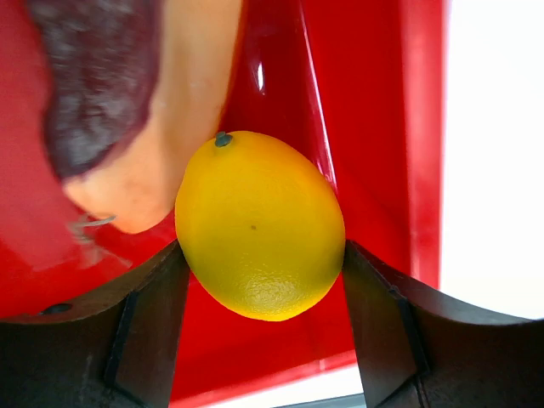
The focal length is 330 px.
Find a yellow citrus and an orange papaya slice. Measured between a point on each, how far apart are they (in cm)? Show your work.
Yellow citrus: at (258, 225), depth ≈ 11.6 cm
Orange papaya slice: at (187, 102), depth ≈ 13.5 cm
Offset across the image ≈ 5.8 cm
Depth offset = 13.5 − 11.6 = 1.9 cm
Straight-line distance = √(offset across the image² + depth offset²) = √(5.8² + 1.9²) = 6.1 cm
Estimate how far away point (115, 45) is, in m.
0.123
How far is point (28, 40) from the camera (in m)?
0.131
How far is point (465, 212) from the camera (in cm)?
22.5
